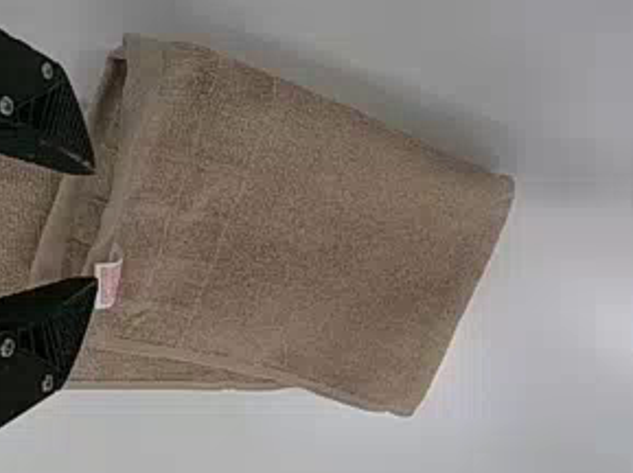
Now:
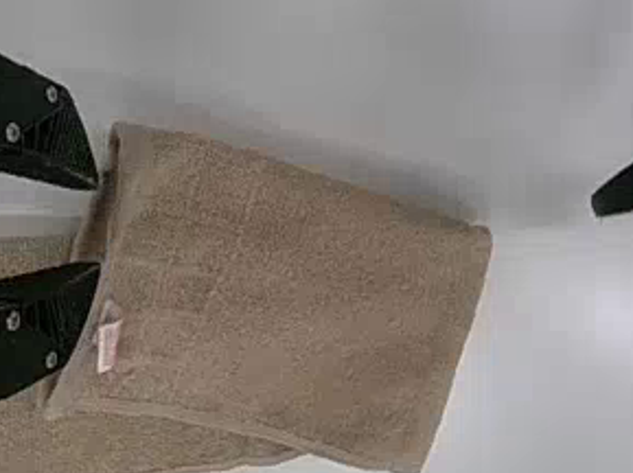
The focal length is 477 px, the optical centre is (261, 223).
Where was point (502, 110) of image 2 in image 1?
[541, 40]
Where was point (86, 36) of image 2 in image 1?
out of view
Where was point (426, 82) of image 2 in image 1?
out of view
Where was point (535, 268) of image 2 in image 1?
[555, 223]
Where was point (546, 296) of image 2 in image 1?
[563, 256]
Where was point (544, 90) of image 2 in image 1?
[590, 23]
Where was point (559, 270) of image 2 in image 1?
[581, 229]
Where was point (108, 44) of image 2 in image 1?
out of view
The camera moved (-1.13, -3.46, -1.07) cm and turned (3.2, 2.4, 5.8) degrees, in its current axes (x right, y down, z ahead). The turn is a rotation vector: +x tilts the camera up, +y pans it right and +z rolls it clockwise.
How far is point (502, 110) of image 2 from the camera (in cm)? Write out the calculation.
Match in image 1: (541, 40)
Lens distortion: small
With the camera's turn undone = (541, 40) rotated by (-3.2, -2.4, -5.8) degrees = (492, 49)
Shift in y = 49 - 110 = -61 px
Pixels from centre = 49 - 223 = -174 px
Depth = (focal length · move down - pixels from centre · move ahead) / shift = (477 · (-3.46) - (-174) · (-1.07)) / (-61) = (-1650.42 - 186.18) / (-61) = -1836.6 / (-61) = 30.1 cm
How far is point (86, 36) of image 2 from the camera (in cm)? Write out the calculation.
Match in image 1: out of view, so can't triangulate
Depth by eye ≈ 21.3 cm
